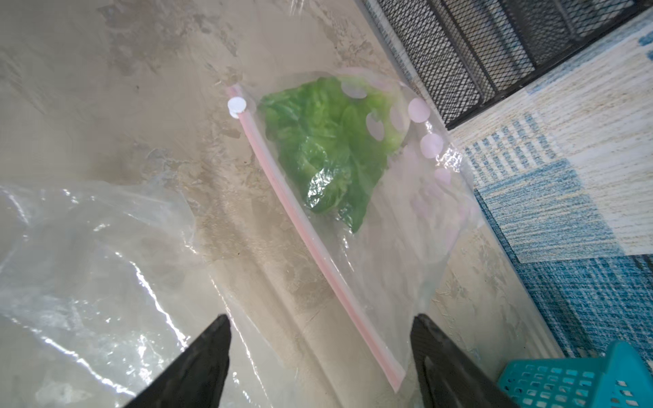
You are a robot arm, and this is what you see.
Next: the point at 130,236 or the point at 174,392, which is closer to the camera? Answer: The point at 174,392
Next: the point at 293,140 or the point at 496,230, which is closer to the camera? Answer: The point at 293,140
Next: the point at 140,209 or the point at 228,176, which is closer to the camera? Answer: The point at 140,209
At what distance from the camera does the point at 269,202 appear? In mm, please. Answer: Around 234 mm
